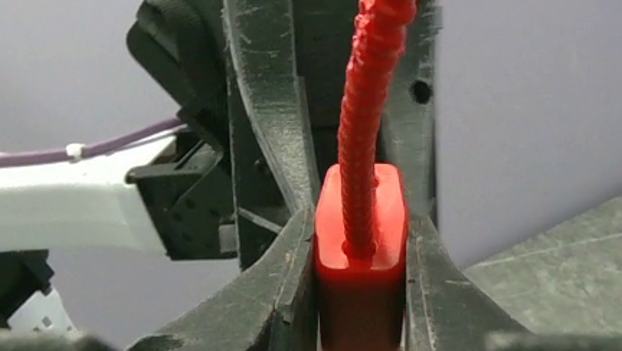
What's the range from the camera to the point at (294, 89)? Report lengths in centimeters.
19.9 centimeters
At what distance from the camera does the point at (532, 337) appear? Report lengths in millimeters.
33 millimeters
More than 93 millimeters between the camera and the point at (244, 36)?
yep
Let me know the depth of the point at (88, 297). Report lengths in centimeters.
85.9 centimeters
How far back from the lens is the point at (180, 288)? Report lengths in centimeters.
86.7 centimeters
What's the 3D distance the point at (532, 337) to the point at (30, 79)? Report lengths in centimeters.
81.8 centimeters
